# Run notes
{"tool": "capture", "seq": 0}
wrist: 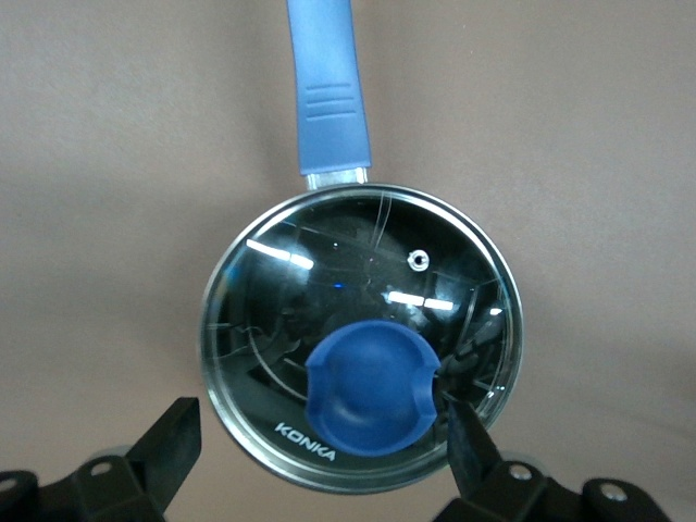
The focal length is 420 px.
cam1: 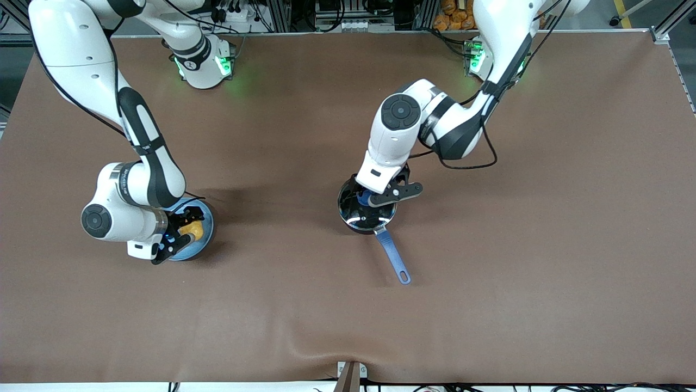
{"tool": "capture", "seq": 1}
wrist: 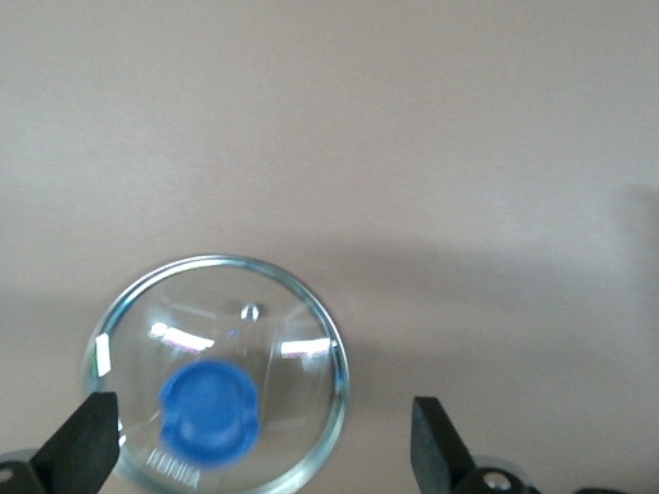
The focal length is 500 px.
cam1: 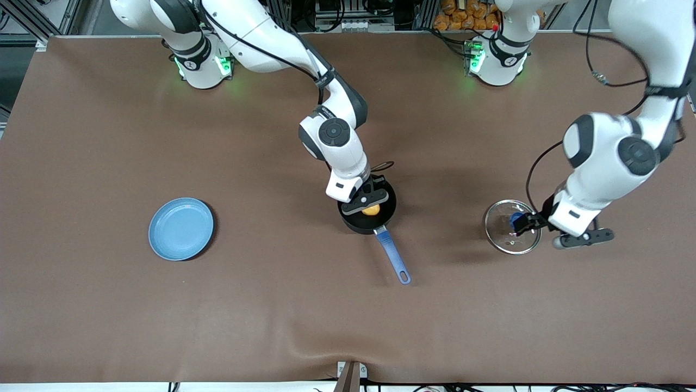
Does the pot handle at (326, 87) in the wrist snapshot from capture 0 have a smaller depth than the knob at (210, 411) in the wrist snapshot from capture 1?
yes
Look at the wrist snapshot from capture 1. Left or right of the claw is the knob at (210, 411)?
left
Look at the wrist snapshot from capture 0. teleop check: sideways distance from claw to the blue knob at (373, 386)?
0.020 m to the right
